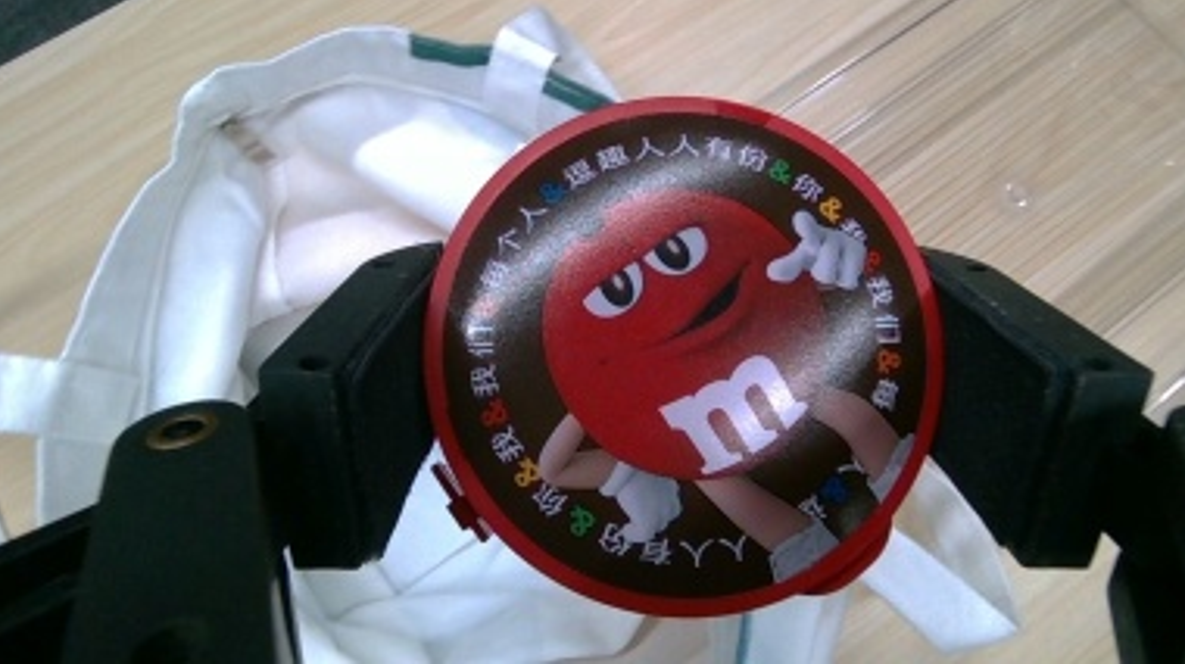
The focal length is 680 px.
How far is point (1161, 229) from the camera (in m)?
0.322
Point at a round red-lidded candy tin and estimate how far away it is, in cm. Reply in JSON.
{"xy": [684, 363], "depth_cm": 8.1}
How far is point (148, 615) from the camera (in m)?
0.047
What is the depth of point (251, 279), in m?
0.274
